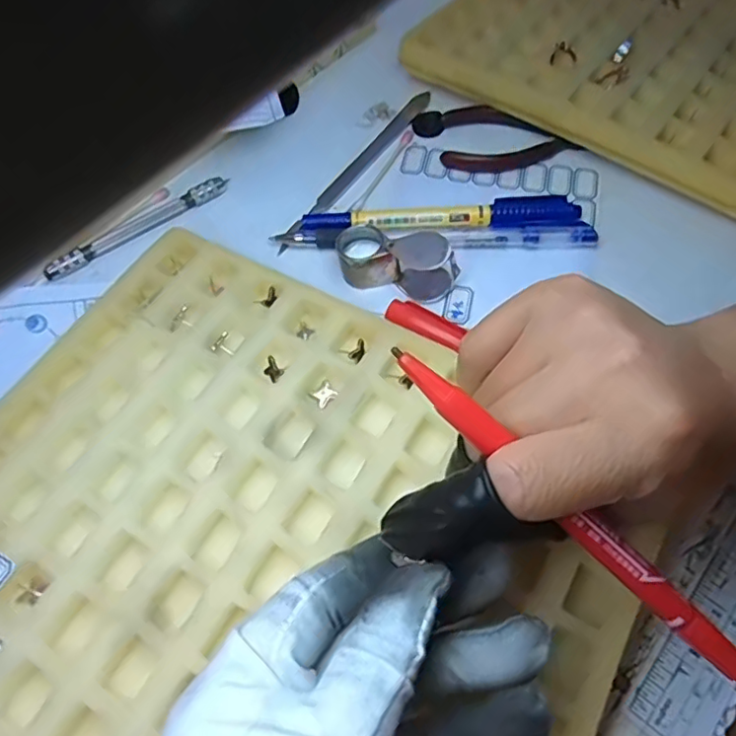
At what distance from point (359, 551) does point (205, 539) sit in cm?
8.5

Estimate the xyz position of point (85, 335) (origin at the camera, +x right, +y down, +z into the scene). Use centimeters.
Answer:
(-13.0, -1.5, 27.6)

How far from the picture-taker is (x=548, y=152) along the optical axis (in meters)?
0.340

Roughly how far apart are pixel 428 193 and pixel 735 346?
185 millimetres

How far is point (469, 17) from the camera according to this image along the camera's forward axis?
37.2cm

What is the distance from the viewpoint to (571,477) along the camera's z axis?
0.147m

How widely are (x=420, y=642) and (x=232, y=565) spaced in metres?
0.086

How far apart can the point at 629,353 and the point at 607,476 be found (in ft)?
0.110

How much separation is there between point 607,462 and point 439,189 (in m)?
0.226

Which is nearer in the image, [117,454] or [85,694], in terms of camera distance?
[85,694]

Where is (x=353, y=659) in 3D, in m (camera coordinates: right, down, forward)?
(-0.004, 0.074, 0.152)

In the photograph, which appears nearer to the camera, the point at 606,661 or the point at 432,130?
the point at 606,661

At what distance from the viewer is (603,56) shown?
0.352 meters

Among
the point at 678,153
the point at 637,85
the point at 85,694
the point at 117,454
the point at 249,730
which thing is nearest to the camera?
the point at 249,730

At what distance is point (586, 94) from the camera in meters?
0.329

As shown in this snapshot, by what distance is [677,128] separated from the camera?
0.320 meters

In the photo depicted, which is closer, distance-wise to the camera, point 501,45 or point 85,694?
point 85,694

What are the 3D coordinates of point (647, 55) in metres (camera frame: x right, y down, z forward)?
(0.164, -0.183, 0.352)

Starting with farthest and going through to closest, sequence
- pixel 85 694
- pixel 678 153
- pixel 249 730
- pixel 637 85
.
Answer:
pixel 637 85 > pixel 678 153 > pixel 85 694 > pixel 249 730

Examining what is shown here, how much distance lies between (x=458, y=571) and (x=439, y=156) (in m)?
0.243

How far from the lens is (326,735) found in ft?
0.447

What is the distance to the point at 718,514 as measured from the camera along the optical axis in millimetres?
237

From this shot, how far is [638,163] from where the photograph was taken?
0.315m
